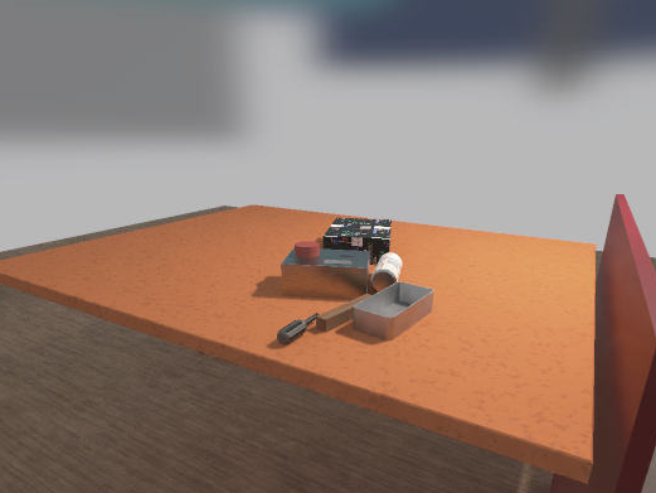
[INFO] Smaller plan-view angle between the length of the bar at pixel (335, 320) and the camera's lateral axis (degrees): 49 degrees
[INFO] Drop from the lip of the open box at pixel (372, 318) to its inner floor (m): 0.038 m
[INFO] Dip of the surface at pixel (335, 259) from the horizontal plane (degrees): 1 degree
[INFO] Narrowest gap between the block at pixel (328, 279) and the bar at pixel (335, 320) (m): 0.024 m
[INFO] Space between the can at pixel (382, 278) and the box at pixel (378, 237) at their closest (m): 0.064 m
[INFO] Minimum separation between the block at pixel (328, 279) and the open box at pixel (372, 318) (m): 0.050 m
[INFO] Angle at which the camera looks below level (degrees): 15 degrees
